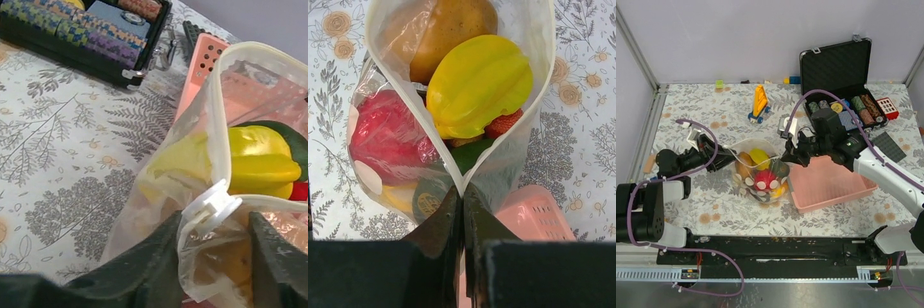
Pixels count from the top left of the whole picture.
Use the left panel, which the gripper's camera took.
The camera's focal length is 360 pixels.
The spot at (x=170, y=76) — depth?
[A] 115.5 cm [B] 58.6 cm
B
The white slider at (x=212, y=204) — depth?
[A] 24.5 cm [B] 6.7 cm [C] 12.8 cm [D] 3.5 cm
C
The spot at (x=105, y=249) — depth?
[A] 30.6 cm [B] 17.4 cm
A
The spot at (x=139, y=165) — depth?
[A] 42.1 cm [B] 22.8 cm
A
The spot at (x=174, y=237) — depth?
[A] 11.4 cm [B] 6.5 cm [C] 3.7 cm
A
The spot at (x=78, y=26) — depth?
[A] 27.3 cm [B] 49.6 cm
B
